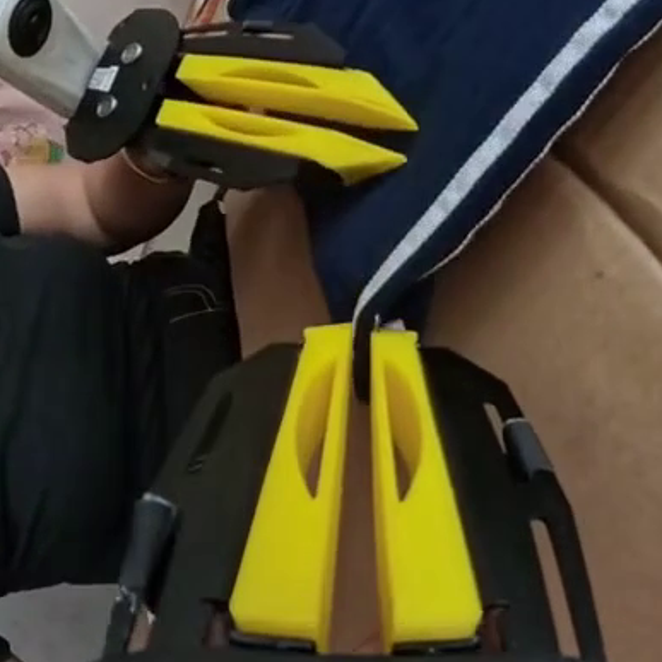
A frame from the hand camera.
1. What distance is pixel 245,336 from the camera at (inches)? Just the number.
20.7
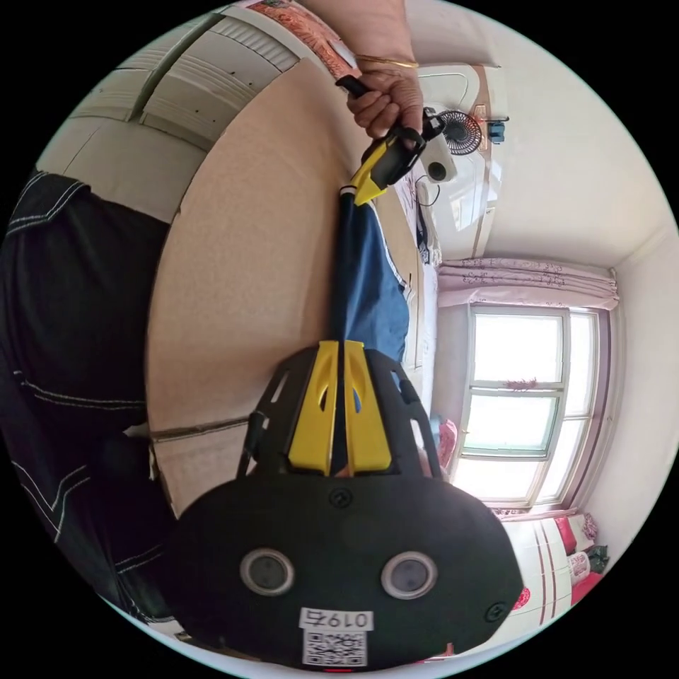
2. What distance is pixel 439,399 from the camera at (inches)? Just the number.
125.3
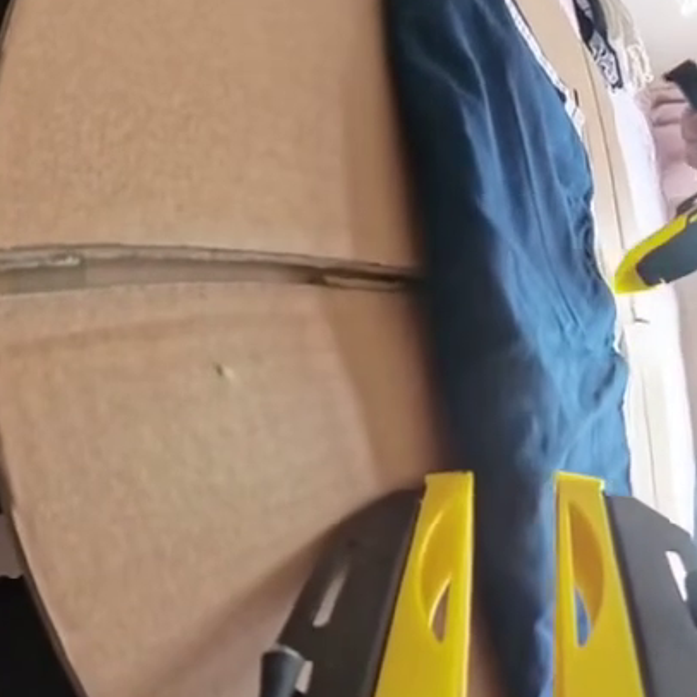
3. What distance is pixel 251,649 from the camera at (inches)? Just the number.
6.1
